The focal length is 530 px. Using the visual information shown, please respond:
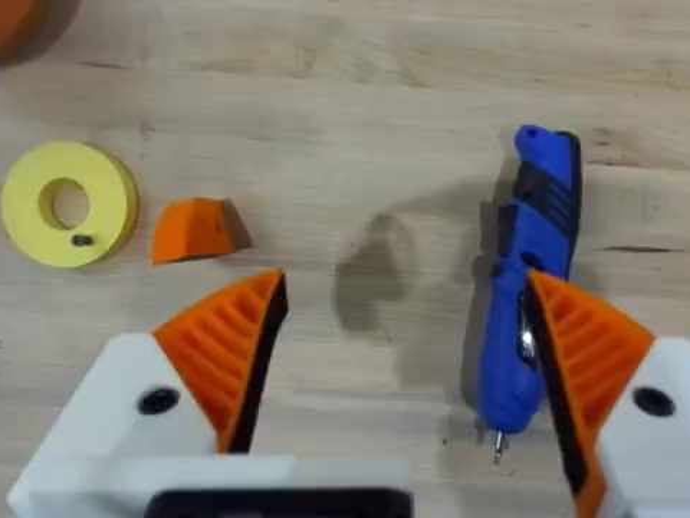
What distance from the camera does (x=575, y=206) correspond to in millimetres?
334

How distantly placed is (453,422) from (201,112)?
0.292m

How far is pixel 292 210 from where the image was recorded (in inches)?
15.25

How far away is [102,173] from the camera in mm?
383

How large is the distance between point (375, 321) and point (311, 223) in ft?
0.282

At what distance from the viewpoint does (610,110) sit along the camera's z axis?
1.187 feet

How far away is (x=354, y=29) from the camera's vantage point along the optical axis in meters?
0.376

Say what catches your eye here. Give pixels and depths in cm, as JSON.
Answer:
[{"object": "screwdriver", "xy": [505, 346], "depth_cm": 33.8}]

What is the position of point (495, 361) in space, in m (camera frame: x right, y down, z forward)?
(0.099, 0.068, 0.341)

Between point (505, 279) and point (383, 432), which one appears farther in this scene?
point (383, 432)

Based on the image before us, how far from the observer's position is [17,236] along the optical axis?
0.391 m

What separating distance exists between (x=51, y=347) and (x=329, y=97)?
0.276 metres

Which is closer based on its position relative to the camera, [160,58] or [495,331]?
[495,331]

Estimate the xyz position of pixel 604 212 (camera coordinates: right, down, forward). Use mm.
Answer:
(188, -34, 366)

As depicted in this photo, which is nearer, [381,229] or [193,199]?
[193,199]

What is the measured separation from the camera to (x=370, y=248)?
38.4cm

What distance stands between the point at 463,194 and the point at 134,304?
0.835 ft

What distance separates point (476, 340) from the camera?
38.0 cm
